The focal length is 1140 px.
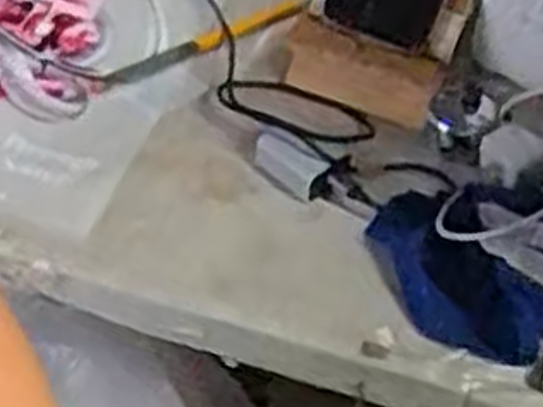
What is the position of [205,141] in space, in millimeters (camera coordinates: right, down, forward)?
(-45, -42, 777)

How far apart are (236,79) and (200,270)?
0.612 feet

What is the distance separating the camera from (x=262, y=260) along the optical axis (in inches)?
28.08

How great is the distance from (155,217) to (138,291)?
0.064 m

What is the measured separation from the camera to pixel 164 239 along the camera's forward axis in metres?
0.719

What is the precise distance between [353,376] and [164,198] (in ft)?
0.573

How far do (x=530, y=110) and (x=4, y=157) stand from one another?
0.348 metres

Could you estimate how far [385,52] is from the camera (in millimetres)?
776

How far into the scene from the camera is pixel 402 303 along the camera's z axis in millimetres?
695

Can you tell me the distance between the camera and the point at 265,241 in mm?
726

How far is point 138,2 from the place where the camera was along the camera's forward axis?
0.879 metres

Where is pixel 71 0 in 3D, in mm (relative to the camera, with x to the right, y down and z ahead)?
(-153, -154, 869)

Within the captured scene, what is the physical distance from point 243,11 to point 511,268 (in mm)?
317

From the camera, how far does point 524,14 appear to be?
78.9 cm

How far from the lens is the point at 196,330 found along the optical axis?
691mm

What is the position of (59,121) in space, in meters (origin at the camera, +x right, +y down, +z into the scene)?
(-0.146, -0.056, 0.779)

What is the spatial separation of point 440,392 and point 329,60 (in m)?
0.250

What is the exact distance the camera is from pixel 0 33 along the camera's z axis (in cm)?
83.5
